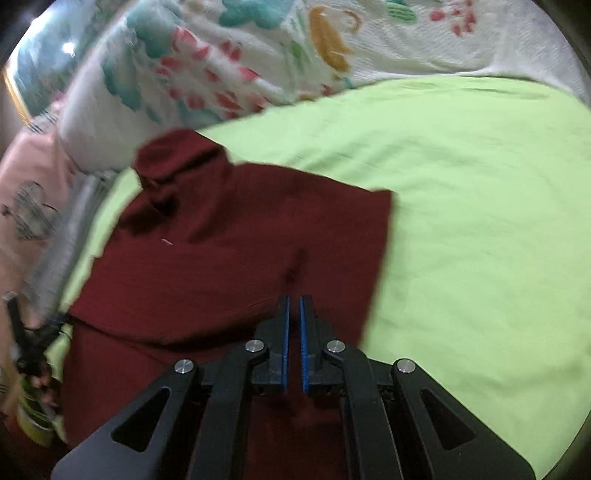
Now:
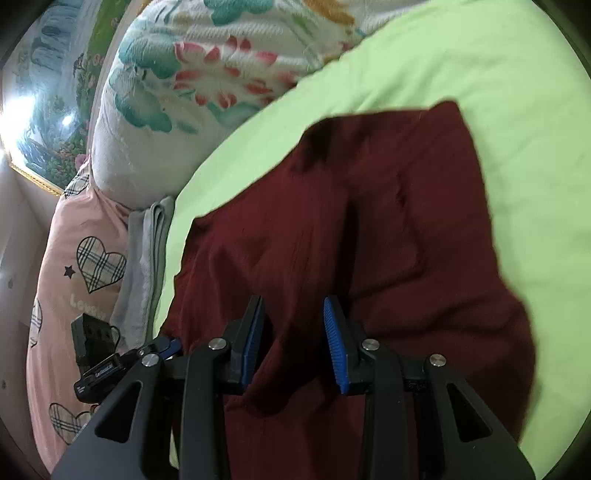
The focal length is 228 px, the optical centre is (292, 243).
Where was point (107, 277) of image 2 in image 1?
[37, 229]
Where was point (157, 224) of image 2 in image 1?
[97, 196]
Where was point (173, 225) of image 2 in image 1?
[109, 201]
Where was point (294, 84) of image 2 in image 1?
[262, 110]
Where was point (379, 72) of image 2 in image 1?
[339, 132]
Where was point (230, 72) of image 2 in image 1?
[209, 75]
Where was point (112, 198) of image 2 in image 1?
[67, 152]
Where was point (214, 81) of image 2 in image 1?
[192, 79]
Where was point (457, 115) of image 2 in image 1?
[384, 210]
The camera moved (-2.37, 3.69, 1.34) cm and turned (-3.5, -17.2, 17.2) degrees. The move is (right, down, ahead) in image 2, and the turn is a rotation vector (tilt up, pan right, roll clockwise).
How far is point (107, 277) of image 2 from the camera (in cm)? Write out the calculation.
Same point in image 1: (37, 229)
Lens distortion: too large to triangulate
Estimated depth ≈ 59.0 cm
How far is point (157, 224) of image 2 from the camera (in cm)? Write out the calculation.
Same point in image 1: (97, 196)
Lens distortion: too large to triangulate
Estimated depth ≈ 56.5 cm
